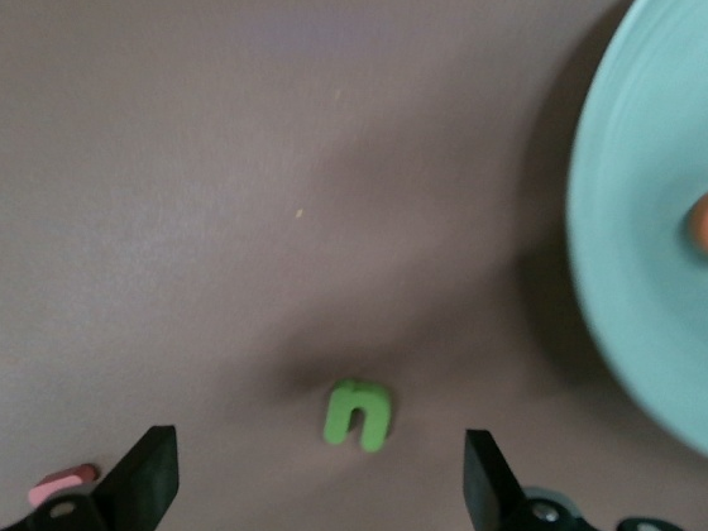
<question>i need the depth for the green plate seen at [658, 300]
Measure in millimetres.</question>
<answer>roughly 168 millimetres</answer>
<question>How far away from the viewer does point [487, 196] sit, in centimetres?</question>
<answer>roughly 17 centimetres</answer>
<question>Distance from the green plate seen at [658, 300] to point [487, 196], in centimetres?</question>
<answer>roughly 7 centimetres</answer>
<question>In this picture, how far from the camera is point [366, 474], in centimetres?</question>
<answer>roughly 20 centimetres</answer>
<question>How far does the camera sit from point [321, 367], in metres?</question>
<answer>roughly 0.19 metres</answer>
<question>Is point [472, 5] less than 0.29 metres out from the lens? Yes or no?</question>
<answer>yes</answer>
